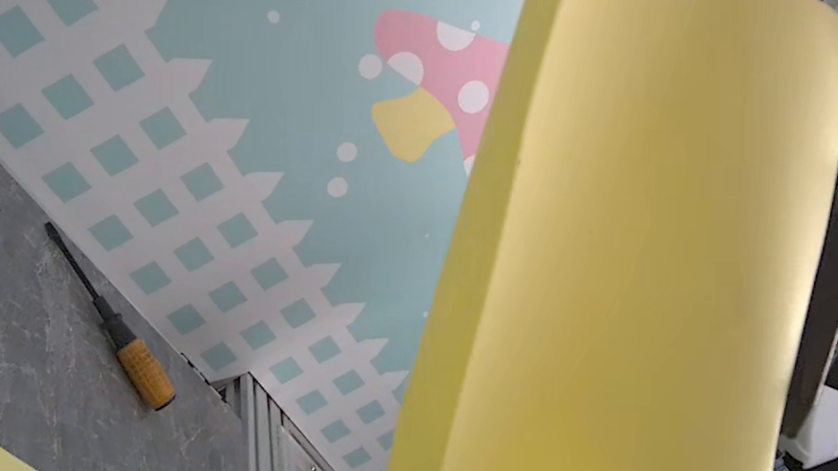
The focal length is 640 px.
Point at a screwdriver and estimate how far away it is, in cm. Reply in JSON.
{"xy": [146, 371], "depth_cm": 50.2}
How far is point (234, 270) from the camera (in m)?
0.663
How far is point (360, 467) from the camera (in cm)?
85.1
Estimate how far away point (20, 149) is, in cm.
55.8
